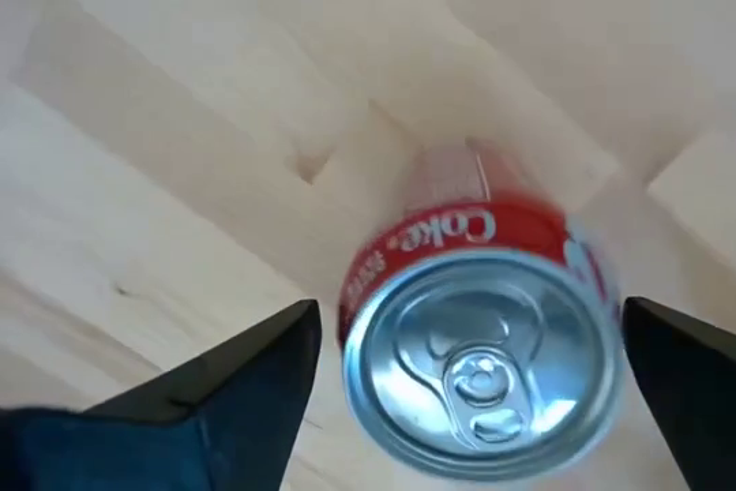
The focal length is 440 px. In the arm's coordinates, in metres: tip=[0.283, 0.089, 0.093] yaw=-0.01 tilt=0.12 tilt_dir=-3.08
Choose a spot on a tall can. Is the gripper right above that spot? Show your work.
Tall can: at (479, 308)
Where the gripper would land: (477, 322)
Error right in the image: about 0.001 m
Error up in the image: about 0.015 m
Image right, in the arm's axes = (cos(yaw), sin(yaw)) = (cos(-0.01), sin(-0.01)) = (1.000, -0.010)
Image up, in the arm's axes = (-sin(yaw), cos(yaw)) = (0.010, 1.000)
Move = error right * image right + error up * image up = 0.001 * (1.000, -0.010) + 0.015 * (0.010, 1.000) = (0.001, 0.015) m
Target = tip + move = (0.283, 0.089) + (0.001, 0.015) = (0.284, 0.104) m
Length of the move = sqrt(0.001^2 + 0.015^2) = 0.015 m
Lined up (within 0.02 m)? 0.015 < 0.02, so yes
